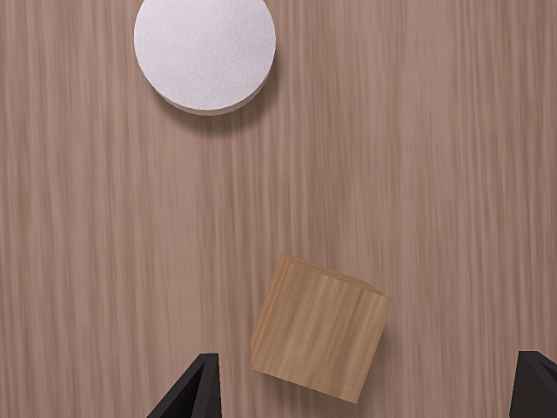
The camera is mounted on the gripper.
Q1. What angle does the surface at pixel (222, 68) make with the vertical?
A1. about 90°

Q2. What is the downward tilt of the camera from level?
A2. about 85°

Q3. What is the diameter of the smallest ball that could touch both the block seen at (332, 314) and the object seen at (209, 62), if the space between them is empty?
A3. about 51 millimetres

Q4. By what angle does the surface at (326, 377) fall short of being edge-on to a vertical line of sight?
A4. about 90°

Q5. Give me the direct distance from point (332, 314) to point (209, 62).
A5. about 86 millimetres

